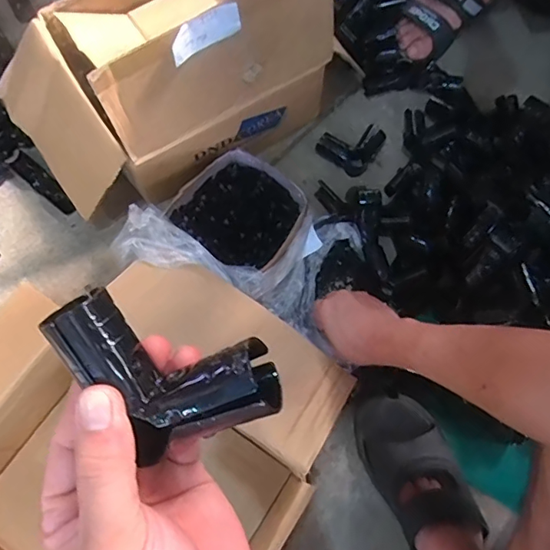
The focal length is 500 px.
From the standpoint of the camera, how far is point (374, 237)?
28.09 inches

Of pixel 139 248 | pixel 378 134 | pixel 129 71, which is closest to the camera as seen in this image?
pixel 129 71

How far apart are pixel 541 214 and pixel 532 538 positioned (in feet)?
1.235

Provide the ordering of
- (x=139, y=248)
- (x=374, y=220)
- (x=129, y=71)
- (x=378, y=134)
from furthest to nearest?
(x=378, y=134)
(x=374, y=220)
(x=139, y=248)
(x=129, y=71)

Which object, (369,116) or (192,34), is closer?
(192,34)

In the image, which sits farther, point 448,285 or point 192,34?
point 448,285

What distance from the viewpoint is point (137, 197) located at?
0.744m

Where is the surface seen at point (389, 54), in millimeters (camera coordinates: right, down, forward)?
(193, -371, 844)

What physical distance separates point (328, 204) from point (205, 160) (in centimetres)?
19.4

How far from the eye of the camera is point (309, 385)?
57.0cm

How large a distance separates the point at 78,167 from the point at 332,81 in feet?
1.404

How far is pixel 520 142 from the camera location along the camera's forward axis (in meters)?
0.750

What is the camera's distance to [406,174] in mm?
765

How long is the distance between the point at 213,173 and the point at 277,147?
14.1 cm

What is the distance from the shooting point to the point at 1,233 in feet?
2.442

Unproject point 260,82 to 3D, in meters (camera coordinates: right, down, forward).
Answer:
(-0.019, -0.250, 0.653)

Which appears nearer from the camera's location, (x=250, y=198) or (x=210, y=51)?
(x=210, y=51)

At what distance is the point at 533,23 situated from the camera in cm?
94.1

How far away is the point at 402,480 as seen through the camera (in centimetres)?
62.0

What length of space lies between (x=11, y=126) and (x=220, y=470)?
600 mm

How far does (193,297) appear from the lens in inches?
23.38

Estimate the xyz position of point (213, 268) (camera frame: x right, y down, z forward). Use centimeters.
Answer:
(-7.5, -0.8, 61.4)

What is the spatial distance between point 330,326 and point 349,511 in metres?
0.251
